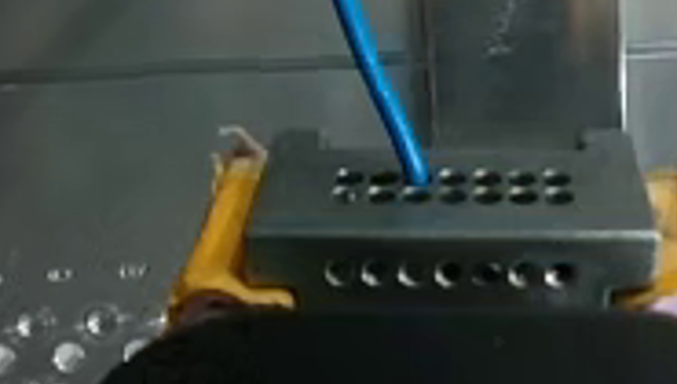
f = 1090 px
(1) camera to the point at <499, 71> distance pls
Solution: 28 centimeters
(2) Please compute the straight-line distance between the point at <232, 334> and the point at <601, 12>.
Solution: 21 centimeters
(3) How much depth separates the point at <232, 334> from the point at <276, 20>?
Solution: 20 centimeters
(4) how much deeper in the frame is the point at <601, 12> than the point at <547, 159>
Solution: 14 centimeters
